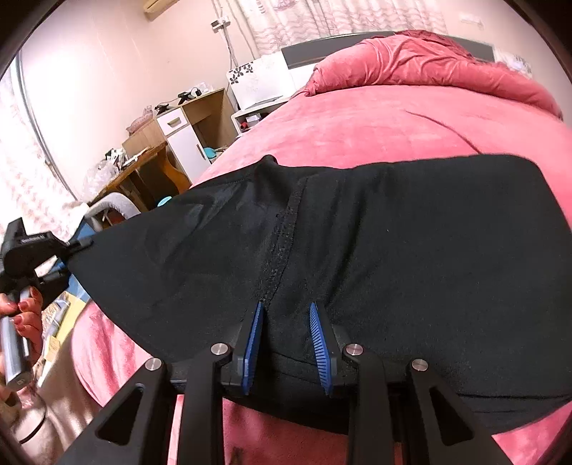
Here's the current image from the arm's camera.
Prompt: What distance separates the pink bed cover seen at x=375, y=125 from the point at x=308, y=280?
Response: About 35.2 cm

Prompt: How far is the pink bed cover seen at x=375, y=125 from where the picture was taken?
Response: About 33.3 cm

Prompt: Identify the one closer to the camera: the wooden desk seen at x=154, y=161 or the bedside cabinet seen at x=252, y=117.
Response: The wooden desk

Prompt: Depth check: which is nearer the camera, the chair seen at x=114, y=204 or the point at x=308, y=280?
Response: The point at x=308, y=280

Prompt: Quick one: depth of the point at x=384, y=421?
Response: About 4.2 cm

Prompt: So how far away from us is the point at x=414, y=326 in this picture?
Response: About 9.9 cm

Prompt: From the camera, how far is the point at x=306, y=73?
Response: About 133.9 cm

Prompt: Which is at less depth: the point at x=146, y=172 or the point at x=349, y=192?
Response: The point at x=349, y=192

